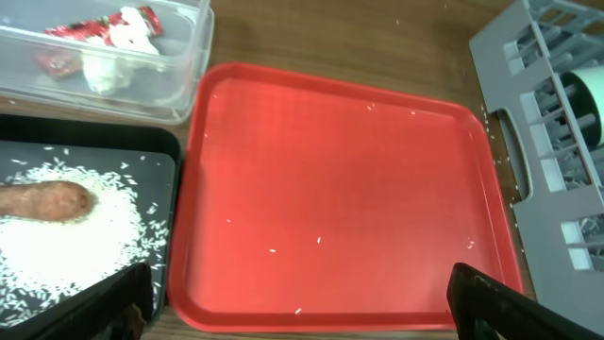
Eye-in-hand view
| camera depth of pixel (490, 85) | 48.8 cm |
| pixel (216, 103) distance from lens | 36.5 cm |
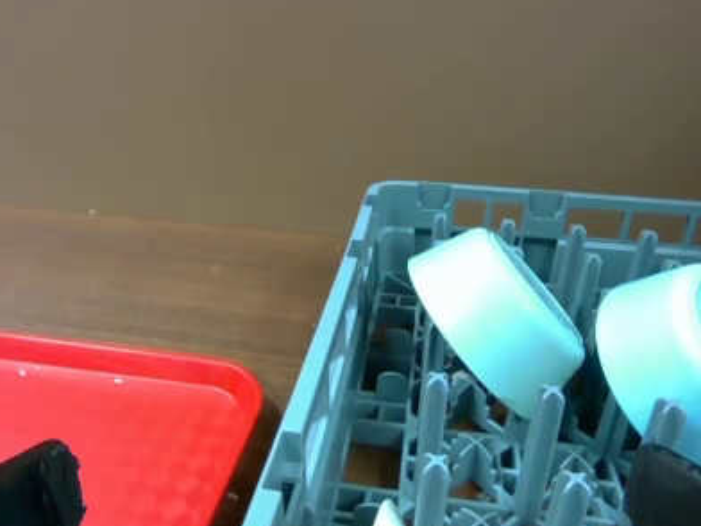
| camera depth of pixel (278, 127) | 60.3 cm |
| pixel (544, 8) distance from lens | 51.1 cm |
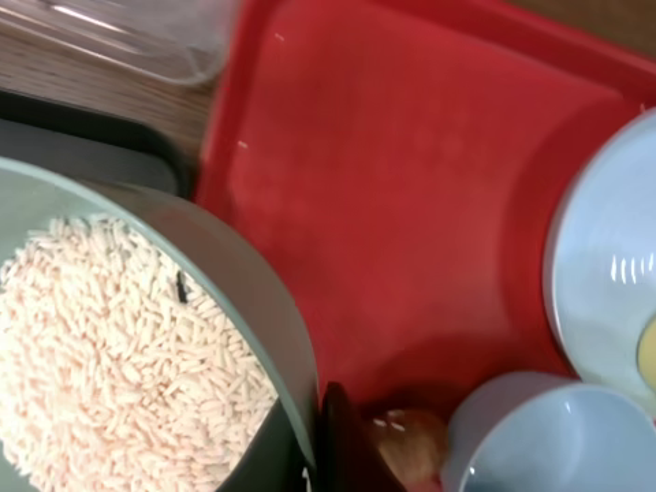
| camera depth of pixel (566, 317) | 26.4 cm |
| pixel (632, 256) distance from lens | 27.0 cm |
